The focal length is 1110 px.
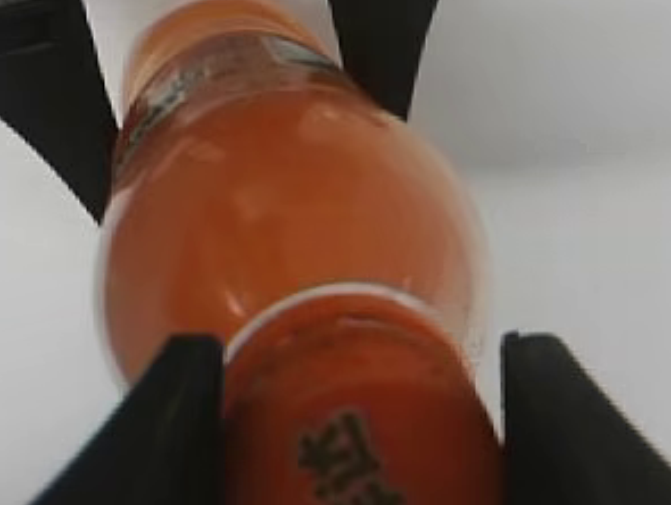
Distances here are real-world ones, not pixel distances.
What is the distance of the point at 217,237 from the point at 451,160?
0.228 meters

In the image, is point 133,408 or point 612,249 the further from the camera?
point 612,249

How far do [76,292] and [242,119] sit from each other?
20.9 cm

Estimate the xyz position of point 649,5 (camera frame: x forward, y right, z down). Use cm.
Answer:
(35.6, 10.2, -8.0)

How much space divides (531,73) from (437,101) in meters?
0.032

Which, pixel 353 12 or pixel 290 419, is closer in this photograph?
pixel 290 419

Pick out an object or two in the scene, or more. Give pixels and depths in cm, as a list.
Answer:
- bottle [280,192]: 14.0 cm
- orange cap [360,476]: 10.6 cm

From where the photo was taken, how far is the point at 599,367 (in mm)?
388

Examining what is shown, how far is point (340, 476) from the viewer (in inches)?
4.18

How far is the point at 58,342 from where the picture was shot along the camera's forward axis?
0.352 m

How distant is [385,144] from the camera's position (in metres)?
0.151

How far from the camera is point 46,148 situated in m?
0.218

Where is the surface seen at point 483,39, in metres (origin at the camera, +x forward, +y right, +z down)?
(0.349, 0.047, -0.067)

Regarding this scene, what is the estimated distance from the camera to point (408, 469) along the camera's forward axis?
0.106m

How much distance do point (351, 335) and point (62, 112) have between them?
0.119 meters

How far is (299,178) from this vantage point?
0.463 feet

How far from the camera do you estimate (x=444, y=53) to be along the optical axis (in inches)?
13.72
